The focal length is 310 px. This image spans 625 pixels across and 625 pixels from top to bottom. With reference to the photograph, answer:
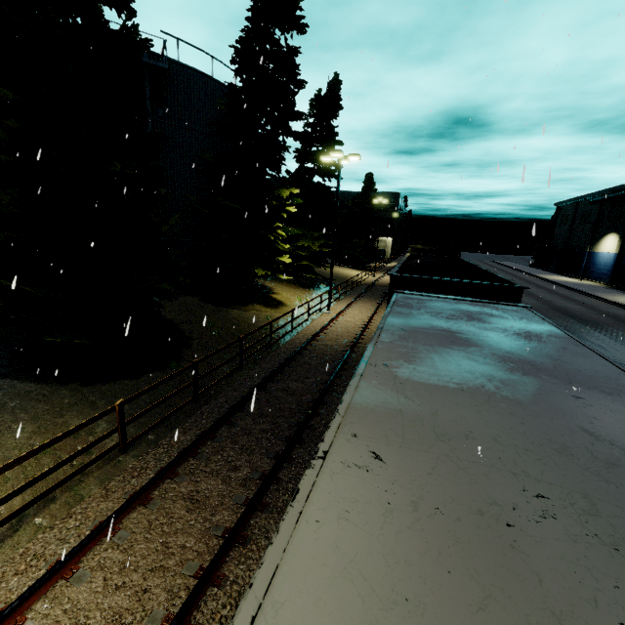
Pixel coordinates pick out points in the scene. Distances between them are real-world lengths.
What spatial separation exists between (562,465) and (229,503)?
6.07 m

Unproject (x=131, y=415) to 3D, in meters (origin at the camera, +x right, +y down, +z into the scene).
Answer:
(-4.80, 2.73, 8.28)

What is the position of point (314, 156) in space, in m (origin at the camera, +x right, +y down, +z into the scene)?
(0.20, -12.72, 25.52)

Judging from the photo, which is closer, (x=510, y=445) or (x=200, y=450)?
(x=510, y=445)

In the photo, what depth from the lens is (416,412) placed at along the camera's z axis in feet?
6.80

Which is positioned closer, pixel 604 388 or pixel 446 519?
pixel 446 519

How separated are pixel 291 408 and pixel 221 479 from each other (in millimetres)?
3168

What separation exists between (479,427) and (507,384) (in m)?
0.86

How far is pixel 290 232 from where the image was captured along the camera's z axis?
20.4 metres

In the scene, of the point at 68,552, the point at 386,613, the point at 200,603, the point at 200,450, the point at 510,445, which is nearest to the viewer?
the point at 386,613

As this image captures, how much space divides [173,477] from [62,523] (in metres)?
1.86

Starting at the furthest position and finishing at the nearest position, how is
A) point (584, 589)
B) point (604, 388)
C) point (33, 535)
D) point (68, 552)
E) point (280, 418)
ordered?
point (280, 418), point (33, 535), point (68, 552), point (604, 388), point (584, 589)

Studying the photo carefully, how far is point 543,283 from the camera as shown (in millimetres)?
48719

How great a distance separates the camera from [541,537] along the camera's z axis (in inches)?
48.7

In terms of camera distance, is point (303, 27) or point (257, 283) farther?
point (257, 283)

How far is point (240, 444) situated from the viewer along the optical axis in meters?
7.76

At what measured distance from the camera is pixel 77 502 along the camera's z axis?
6090mm

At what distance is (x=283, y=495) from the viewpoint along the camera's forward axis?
6328 millimetres

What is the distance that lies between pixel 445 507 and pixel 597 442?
4.08 ft

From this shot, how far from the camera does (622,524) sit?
1.32 meters

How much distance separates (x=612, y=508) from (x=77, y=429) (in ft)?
25.8

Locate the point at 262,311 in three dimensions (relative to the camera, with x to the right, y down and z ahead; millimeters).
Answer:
(-2927, -85, 18188)

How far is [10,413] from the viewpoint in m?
7.34
